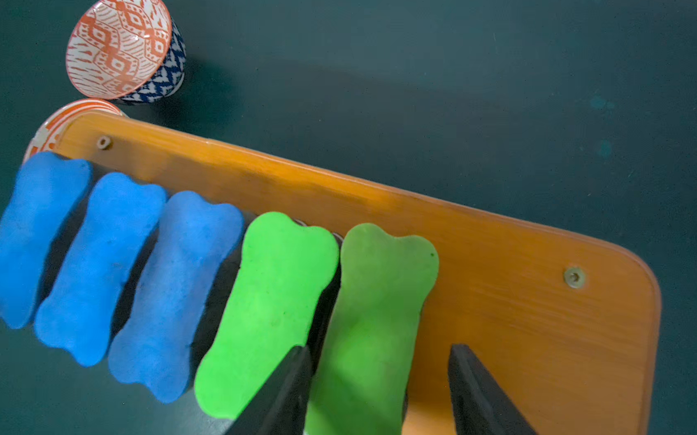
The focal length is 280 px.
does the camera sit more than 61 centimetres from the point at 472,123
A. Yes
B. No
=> B
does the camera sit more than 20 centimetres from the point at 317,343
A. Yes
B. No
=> B
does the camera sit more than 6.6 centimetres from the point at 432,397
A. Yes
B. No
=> A
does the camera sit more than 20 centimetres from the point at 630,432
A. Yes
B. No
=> B
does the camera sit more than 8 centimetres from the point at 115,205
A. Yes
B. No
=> A
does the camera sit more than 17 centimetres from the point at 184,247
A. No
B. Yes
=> A
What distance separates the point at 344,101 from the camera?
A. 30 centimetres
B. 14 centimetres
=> A
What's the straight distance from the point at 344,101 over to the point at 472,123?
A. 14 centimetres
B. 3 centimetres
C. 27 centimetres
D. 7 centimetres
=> A
